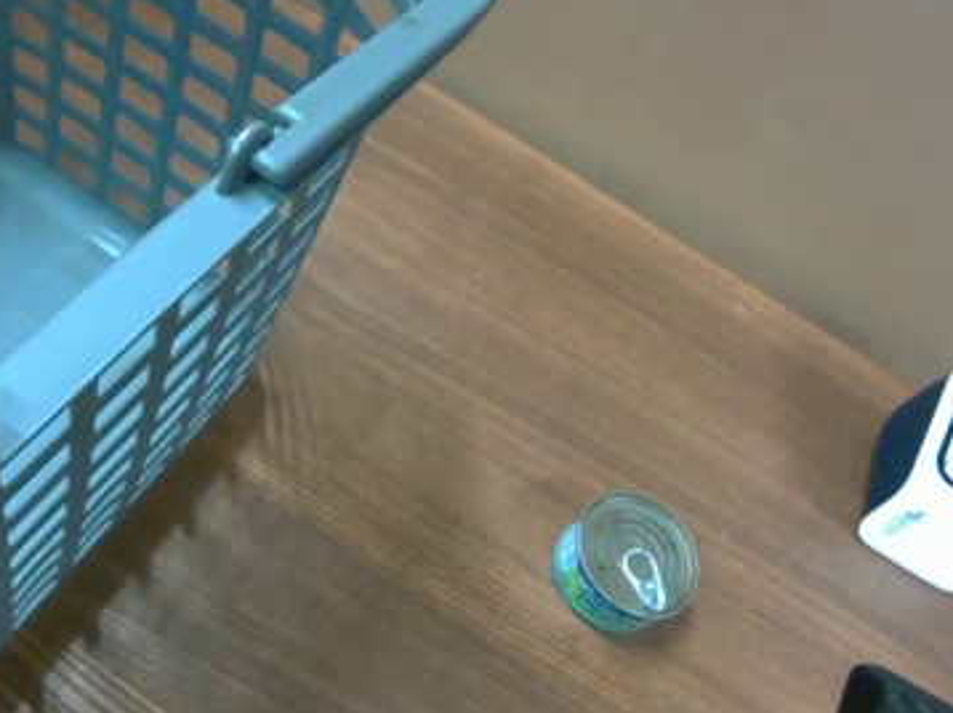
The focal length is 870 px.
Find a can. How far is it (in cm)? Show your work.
Position in the image: (624, 549)
Opposite edges: (580, 519), (674, 613)
Apparent size = sqrt((674 - 580)^2 + (613 - 519)^2) = 133 px
Actual size ≈ 7.1 cm
Distance from the camera = focal length * actual size / apparent size = 870 * 7.1 / 133 = 46.4 cm
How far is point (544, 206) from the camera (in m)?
0.662
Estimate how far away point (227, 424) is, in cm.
48.7
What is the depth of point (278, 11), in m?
0.355
